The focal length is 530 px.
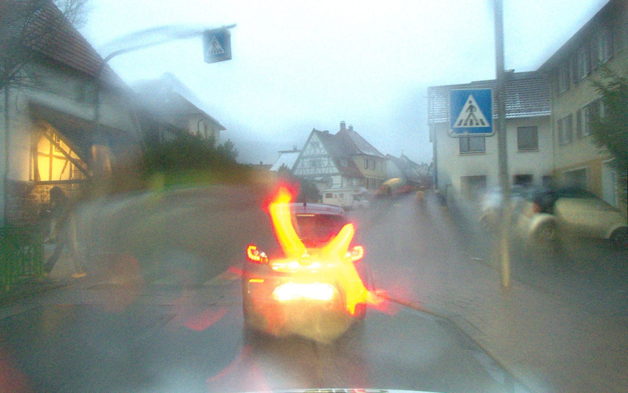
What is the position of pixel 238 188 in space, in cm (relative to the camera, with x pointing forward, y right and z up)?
(2781, -425, 25)

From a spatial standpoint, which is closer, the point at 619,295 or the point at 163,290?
the point at 619,295

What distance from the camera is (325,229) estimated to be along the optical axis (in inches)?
249

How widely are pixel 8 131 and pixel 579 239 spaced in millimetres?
20135

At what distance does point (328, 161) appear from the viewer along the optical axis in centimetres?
7353

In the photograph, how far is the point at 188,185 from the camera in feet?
81.3

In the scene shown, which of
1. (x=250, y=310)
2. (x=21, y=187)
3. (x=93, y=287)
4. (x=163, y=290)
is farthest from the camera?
(x=21, y=187)

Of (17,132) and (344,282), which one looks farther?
(17,132)

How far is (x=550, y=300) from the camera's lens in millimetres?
7442

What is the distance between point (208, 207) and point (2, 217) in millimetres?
8564

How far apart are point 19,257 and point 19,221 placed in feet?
43.2

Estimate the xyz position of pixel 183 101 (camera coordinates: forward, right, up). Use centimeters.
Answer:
(5492, -1416, 913)

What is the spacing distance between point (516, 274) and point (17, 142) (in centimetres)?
1899

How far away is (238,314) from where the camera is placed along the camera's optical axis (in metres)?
6.10

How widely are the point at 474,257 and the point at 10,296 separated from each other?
9.83 m

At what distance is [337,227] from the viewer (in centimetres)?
641

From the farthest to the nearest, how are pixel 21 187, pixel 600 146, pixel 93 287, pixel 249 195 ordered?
pixel 249 195 > pixel 21 187 > pixel 600 146 > pixel 93 287

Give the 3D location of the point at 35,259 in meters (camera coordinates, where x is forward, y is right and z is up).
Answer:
(9.17, -4.93, -1.10)

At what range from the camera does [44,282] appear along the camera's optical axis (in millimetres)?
9454

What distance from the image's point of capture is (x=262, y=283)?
242 inches

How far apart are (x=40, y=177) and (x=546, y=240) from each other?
757 inches

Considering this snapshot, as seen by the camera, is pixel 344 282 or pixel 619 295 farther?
pixel 619 295

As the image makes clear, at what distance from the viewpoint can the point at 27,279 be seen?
9.61 m
